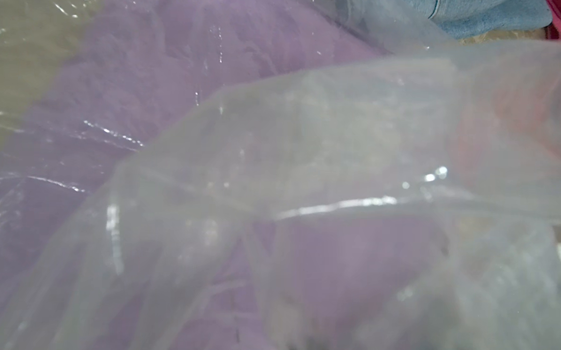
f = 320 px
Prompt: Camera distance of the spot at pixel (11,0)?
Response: Its depth is about 22.6 cm.

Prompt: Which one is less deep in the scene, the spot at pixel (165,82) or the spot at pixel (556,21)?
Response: The spot at pixel (165,82), I think.

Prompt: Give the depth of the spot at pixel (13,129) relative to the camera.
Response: Around 20.5 cm.

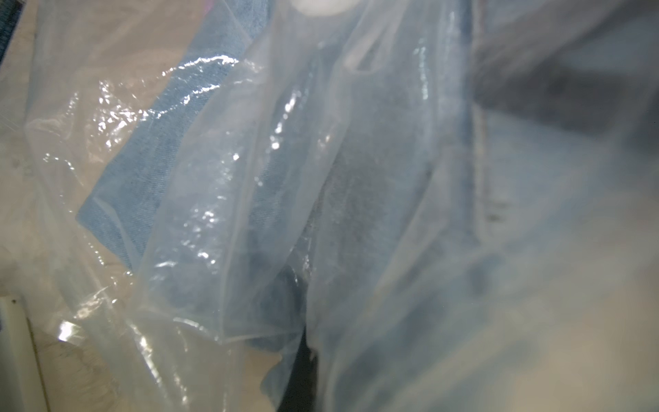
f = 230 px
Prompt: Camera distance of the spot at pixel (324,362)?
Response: Its depth is about 7.8 cm.

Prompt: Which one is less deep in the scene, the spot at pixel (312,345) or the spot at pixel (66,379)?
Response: The spot at pixel (312,345), I think.

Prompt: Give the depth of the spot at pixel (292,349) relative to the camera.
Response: Around 16.9 cm.

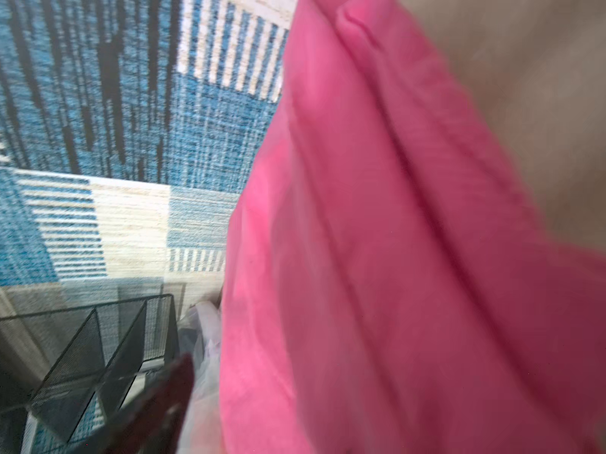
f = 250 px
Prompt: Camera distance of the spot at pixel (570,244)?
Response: Its depth is about 8.0 cm.

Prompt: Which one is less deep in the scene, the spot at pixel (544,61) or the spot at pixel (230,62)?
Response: The spot at pixel (544,61), I think.

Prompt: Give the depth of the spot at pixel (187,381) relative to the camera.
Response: Around 8.4 cm.

